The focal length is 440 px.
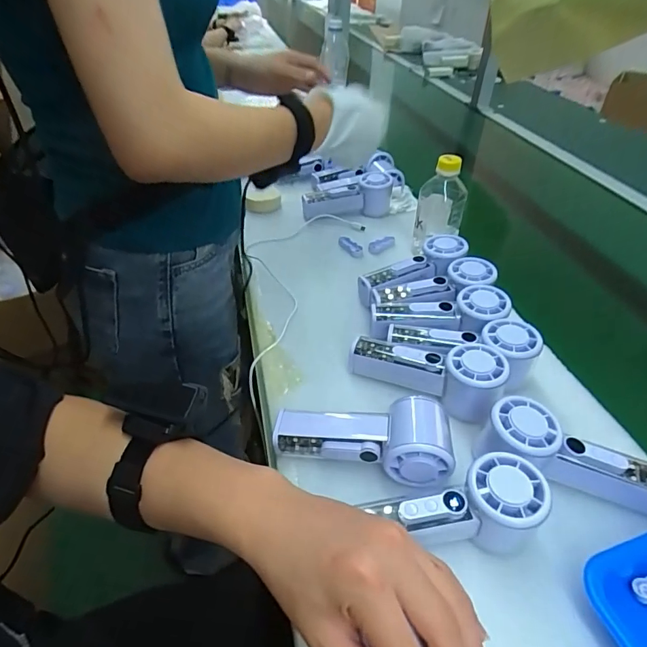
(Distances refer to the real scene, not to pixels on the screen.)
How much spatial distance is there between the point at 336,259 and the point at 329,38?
725 mm

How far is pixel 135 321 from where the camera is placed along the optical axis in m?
0.518

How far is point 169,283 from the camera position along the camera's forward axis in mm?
507

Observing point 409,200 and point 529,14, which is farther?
point 409,200

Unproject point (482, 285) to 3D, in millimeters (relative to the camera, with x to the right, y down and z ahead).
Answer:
(186, -45, 511)

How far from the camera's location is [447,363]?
0.416 meters

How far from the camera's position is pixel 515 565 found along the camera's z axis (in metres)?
0.330

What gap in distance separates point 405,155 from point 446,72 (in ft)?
2.184

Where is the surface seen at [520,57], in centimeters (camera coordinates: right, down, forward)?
(20.0, -27.0, 44.2)

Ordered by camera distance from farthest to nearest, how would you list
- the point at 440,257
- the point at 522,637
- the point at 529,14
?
1. the point at 440,257
2. the point at 529,14
3. the point at 522,637

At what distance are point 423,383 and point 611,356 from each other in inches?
29.67

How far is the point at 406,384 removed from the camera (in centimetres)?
45.5

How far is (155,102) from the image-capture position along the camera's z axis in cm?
36.0

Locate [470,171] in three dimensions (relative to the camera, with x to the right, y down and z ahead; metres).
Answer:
(0.406, -0.419, 1.200)

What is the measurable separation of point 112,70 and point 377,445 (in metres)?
0.368

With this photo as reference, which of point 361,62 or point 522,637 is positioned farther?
point 361,62

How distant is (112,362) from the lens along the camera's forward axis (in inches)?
22.36

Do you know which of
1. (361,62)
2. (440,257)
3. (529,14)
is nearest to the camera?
(529,14)

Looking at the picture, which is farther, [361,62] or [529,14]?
[361,62]

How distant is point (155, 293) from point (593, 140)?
1.232 meters

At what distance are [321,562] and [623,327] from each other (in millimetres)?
931

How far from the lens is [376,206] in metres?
0.749

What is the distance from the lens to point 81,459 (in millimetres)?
321
